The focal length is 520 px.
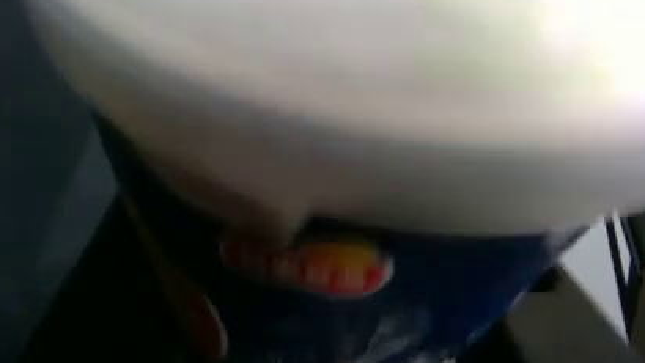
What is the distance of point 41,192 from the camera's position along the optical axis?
0.797 ft

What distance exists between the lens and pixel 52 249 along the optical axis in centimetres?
22.8

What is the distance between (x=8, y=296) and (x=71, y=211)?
4.7 centimetres

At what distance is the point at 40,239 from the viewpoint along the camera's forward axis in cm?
22.9

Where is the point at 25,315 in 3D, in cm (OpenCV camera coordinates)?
(-12.6, 5.7, 21.0)

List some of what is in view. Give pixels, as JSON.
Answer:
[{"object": "white lid", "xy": [390, 38]}]

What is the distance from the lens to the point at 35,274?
0.722ft

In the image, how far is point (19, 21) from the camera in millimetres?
309

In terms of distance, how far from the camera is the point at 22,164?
25.0 cm

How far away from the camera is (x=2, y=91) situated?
275 mm

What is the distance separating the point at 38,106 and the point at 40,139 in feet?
0.082

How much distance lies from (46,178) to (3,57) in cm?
10.0

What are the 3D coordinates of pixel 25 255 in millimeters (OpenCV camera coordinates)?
(-135, 34, 224)

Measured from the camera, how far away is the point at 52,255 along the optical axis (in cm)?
22.6
